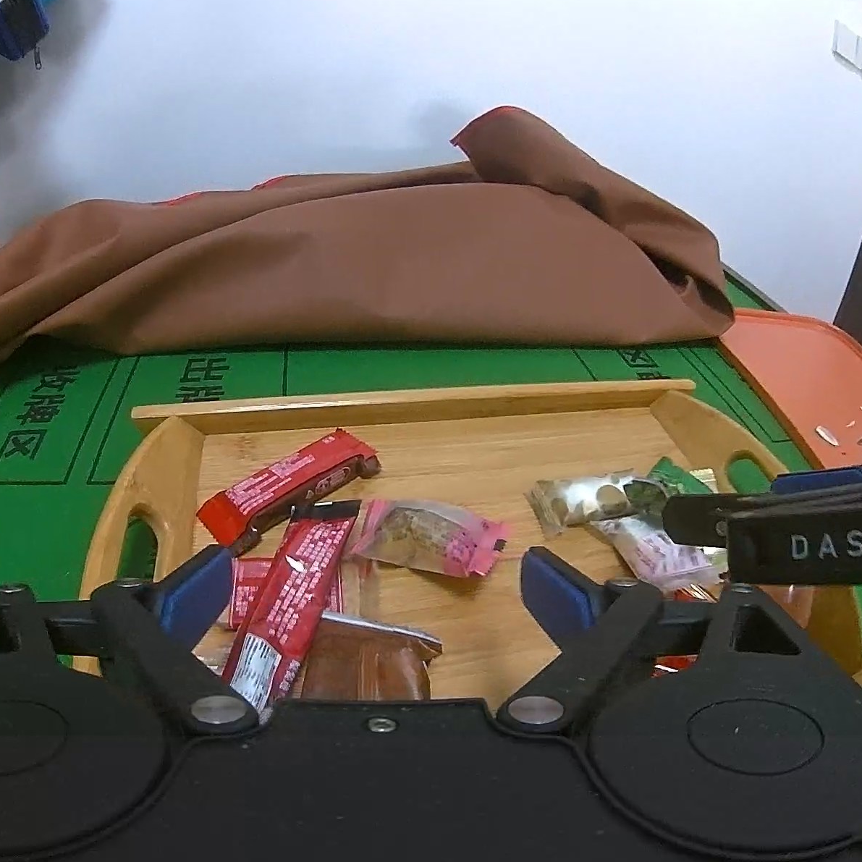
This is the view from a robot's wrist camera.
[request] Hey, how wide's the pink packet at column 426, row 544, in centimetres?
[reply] 3 cm.
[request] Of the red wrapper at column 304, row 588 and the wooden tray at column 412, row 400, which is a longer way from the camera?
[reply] The wooden tray.
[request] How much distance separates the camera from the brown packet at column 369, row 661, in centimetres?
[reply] 18 cm.
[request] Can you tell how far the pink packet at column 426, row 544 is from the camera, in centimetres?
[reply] 22 cm.
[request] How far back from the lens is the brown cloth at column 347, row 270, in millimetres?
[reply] 384 mm.
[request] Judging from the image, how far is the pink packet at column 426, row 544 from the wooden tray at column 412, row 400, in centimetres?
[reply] 11 cm.
